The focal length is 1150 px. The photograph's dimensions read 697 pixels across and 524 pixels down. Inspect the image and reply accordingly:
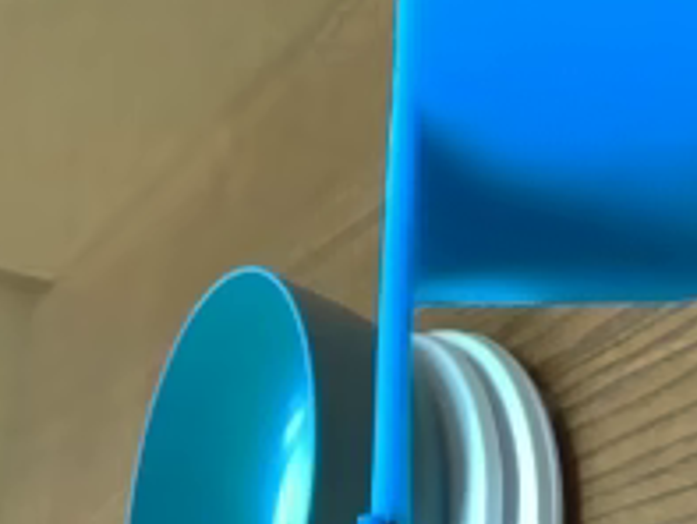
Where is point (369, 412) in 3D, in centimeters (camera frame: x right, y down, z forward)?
(0.7, 4.8, 36.7)

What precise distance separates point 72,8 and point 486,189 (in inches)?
26.44

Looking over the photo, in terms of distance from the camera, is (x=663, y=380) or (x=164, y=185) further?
(x=164, y=185)

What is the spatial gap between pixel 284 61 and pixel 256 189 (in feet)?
0.279

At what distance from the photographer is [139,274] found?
923 millimetres

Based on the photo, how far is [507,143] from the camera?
10.2 cm

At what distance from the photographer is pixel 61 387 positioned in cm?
104.9

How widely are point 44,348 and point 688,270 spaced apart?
1087 mm

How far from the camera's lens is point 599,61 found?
3.91 inches

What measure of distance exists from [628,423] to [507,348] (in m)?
0.080

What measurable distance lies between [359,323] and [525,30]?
0.304m

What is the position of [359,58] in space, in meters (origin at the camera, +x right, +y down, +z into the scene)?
(0.007, -0.114, 0.643)

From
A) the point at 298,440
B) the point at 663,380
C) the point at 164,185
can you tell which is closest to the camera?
the point at 663,380

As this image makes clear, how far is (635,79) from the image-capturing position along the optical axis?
0.327ft

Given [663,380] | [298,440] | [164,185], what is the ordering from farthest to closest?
[164,185], [298,440], [663,380]

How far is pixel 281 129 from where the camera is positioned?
72.4 cm

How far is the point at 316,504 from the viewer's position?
1.126ft

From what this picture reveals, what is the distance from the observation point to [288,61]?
73.8 centimetres

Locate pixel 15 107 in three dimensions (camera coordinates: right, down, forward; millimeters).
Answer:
(-241, -113, 853)

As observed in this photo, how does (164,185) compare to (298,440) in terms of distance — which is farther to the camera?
(164,185)

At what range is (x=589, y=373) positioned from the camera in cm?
40.3
